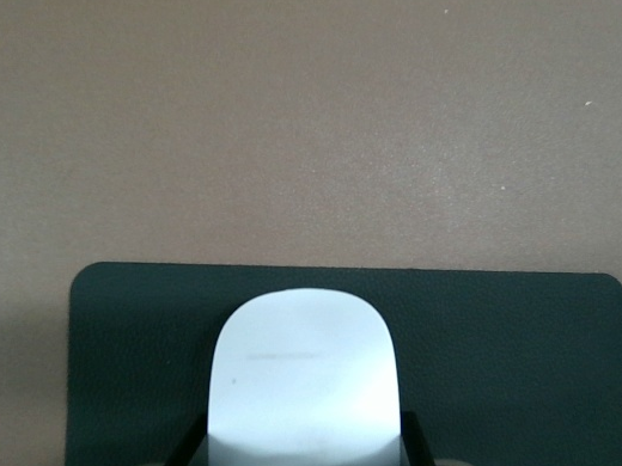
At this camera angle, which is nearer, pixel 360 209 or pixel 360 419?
pixel 360 419

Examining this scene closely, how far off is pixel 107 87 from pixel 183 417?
0.117 metres

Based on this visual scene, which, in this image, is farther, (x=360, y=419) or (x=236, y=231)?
(x=236, y=231)

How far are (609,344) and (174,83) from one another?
0.631ft

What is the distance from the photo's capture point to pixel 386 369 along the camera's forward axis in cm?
14.7

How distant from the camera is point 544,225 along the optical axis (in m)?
0.176

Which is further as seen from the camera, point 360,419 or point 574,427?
point 574,427

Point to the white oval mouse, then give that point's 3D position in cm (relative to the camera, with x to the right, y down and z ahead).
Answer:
(304,410), at (-0.2, 5.5, 14.2)

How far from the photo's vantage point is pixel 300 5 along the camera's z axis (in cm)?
17.4

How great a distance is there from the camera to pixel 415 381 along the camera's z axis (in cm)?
16.6

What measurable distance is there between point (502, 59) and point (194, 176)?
126mm

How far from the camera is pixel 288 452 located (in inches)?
5.43

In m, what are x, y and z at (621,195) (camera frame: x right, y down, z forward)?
(0.125, -0.015, 0.180)

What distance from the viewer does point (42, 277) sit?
6.30 inches

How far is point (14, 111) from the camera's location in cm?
16.3

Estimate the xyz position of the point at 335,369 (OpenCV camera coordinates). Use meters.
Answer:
(0.008, 0.044, 0.146)

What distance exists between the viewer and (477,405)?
0.550ft

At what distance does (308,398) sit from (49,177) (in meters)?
0.114
